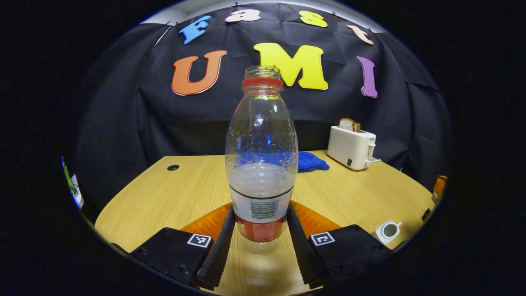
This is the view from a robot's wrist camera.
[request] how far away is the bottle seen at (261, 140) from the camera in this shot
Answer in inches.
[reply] 3.4 in from the camera.
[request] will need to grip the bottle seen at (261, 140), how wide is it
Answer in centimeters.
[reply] Close to 5.6 cm.
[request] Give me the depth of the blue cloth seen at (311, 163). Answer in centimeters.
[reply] Depth: 41.3 cm.
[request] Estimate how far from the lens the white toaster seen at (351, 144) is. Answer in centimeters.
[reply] Around 37.9 cm.
